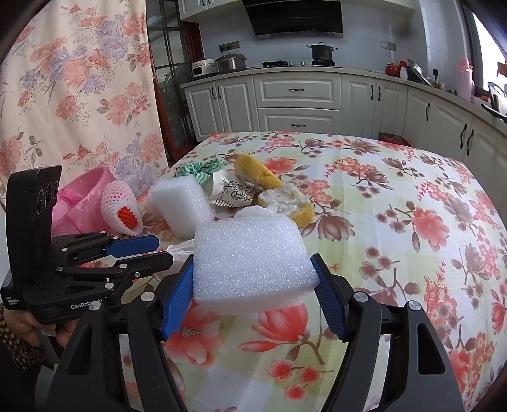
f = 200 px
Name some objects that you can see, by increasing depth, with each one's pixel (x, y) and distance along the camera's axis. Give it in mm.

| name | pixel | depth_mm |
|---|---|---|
| yellow sponge | [251, 170] | 254 |
| black cooking pot | [321, 51] | 1229 |
| silver rice cooker | [206, 67] | 1632 |

